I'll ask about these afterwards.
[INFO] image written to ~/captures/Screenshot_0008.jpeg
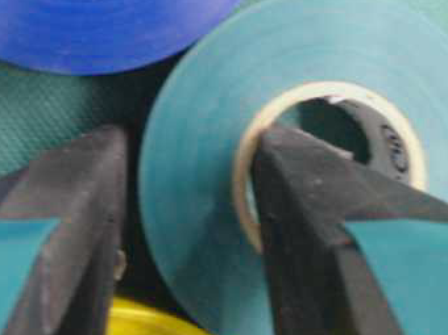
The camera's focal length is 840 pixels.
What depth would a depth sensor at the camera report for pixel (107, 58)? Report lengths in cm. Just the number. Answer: 14.7
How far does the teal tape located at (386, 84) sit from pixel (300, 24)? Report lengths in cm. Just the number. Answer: 1.9
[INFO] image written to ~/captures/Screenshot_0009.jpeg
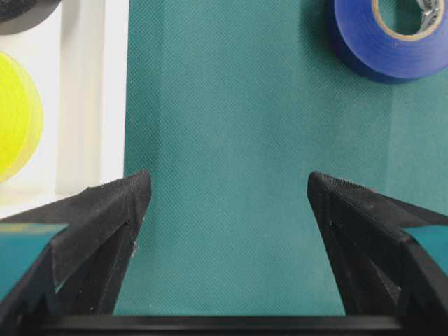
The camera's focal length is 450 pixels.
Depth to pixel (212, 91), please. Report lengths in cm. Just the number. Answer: 23.4
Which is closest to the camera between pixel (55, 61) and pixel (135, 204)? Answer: pixel (135, 204)
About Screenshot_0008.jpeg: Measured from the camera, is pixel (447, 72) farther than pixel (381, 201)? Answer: yes
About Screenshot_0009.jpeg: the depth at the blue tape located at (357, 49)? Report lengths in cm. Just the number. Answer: 22.0
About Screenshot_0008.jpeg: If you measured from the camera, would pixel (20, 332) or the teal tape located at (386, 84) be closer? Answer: pixel (20, 332)
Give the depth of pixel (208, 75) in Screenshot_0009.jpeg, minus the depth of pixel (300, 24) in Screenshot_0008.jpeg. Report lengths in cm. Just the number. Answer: 8.9
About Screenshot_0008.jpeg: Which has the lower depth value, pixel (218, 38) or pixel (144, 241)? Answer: pixel (218, 38)
